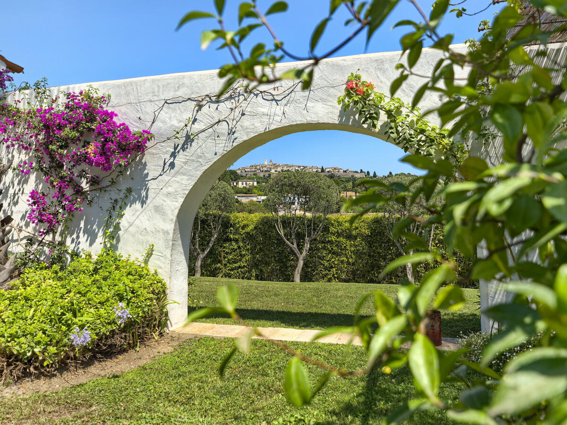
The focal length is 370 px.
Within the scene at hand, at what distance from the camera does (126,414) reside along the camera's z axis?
2668 mm

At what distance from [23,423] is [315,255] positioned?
354 inches

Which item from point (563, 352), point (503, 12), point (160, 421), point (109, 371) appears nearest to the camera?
point (563, 352)

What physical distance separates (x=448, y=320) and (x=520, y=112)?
5701 millimetres

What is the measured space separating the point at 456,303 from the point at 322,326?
15.5 feet

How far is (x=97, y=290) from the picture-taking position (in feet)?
12.6

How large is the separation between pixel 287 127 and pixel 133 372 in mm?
2998

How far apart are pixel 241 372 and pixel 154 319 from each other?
4.91 ft

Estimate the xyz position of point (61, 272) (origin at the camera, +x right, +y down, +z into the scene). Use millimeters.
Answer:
(-2611, 702, 4336)

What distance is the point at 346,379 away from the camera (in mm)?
3199

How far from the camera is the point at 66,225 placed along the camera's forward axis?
4.88 metres

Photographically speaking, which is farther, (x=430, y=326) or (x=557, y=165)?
(x=430, y=326)

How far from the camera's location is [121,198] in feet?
15.5

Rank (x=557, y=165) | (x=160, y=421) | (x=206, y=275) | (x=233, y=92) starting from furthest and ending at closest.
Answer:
1. (x=206, y=275)
2. (x=233, y=92)
3. (x=160, y=421)
4. (x=557, y=165)

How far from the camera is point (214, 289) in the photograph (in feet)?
25.9

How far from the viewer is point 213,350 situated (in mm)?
3932

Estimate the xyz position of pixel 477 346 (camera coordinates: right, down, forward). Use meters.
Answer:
(1.82, 1.26, 3.46)

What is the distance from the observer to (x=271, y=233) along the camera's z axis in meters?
11.4

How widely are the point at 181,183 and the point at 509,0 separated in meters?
3.58

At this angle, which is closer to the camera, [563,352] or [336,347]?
[563,352]

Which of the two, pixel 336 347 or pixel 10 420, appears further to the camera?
pixel 336 347

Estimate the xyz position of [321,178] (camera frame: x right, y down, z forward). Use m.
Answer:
(1.19, -1.07, 11.52)

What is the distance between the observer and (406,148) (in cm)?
384
